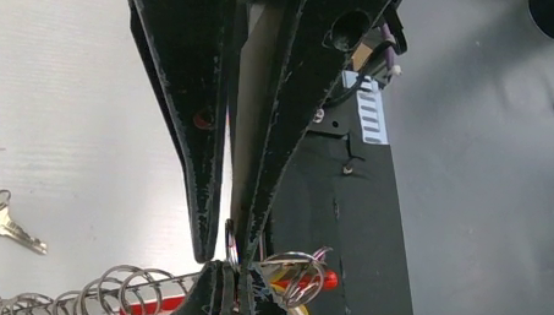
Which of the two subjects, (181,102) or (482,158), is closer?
(181,102)

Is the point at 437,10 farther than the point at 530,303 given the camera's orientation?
Yes

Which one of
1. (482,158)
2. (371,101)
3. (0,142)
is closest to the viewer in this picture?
(0,142)

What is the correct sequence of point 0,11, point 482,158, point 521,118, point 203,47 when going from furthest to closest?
1. point 521,118
2. point 482,158
3. point 0,11
4. point 203,47

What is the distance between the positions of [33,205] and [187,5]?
283mm

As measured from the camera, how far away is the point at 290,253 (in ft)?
1.372

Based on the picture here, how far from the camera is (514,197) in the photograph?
559 mm

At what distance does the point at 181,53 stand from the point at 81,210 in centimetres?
27.4

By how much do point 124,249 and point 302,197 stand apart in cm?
15.4

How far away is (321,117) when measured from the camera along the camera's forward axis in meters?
0.465

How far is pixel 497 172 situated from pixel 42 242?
0.444m

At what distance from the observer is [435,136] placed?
1.767 feet

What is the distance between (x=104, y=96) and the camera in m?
0.394

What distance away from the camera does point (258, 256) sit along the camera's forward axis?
1.329 feet

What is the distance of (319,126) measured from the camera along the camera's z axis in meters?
0.470

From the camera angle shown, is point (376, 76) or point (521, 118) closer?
point (376, 76)

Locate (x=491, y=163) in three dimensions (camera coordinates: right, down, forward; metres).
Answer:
(0.219, 0.007, 0.560)

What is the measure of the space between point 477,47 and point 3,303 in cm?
54.3

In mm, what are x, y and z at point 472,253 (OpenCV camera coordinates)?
(183, 90, 505)

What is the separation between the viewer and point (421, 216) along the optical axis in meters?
0.492

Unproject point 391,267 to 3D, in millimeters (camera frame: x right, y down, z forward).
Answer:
(98, 94, 455)

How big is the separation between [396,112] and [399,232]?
121mm

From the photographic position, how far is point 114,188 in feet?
1.216
